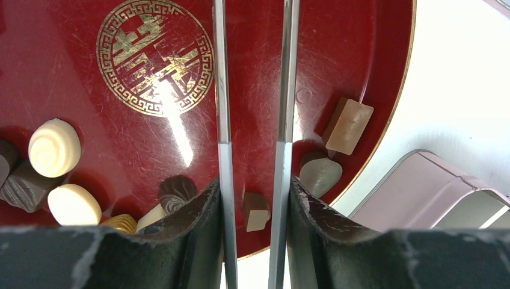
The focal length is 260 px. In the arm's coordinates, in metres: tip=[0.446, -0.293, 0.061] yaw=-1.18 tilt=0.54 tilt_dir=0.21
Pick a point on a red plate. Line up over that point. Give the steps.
Red plate: pixel (90, 36)
Going straight down, the gripper lands at: (249, 150)
Offset right in the image ≈ -0.091 m
Offset up in the image ≈ 0.078 m
Image right, in the arm's axes = (cos(yaw), sin(yaw)) = (cos(-1.18), sin(-1.18)) = (0.381, -0.925)
Image up, in the arm's axes = (-sin(yaw), cos(yaw)) = (0.925, 0.381)
Move = offset right × image right + offset up × image up = -0.091 × (0.381, -0.925) + 0.078 × (0.925, 0.381) = (0.037, 0.114) m
Target = tip + move = (0.446, -0.293) + (0.037, 0.114) = (0.483, -0.179) m
Length of the move = √(0.037² + 0.114²) = 0.120 m
Lined up before moving (within 0.02 m)? 0.120 ≥ 0.02, so no
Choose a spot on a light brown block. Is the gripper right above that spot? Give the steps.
Light brown block: pixel (349, 125)
Going straight down, the gripper lands at: (249, 150)
Offset right in the image ≈ 0.065 m
Offset up in the image ≈ 0.022 m
Image right, in the arm's axes = (cos(yaw), sin(yaw)) = (cos(-1.18), sin(-1.18)) = (0.381, -0.925)
Image up, in the arm's axes = (-sin(yaw), cos(yaw)) = (0.925, 0.381)
Move = offset right × image right + offset up × image up = 0.065 × (0.381, -0.925) + 0.022 × (0.925, 0.381) = (0.045, -0.052) m
Target = tip + move = (0.446, -0.293) + (0.045, -0.052) = (0.491, -0.345) m
Length of the move = √(0.045² + (-0.052)²) = 0.069 m
Lined up (within 0.02 m)? 0.069 ≥ 0.02, so no
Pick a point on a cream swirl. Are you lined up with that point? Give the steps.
Cream swirl: pixel (54, 147)
Going straight down, the gripper lands at: (249, 150)
Offset right in the image ≈ -0.123 m
Offset up in the image ≈ 0.014 m
Image right, in the arm's axes = (cos(yaw), sin(yaw)) = (cos(-1.18), sin(-1.18)) = (0.381, -0.925)
Image up, in the arm's axes = (-sin(yaw), cos(yaw)) = (0.925, 0.381)
Move = offset right × image right + offset up × image up = -0.123 × (0.381, -0.925) + 0.014 × (0.925, 0.381) = (-0.034, 0.119) m
Target = tip + move = (0.446, -0.293) + (-0.034, 0.119) = (0.412, -0.174) m
Length of the move = √((-0.034)² + 0.119²) = 0.124 m
Lined up (within 0.02 m)? 0.124 ≥ 0.02, so no
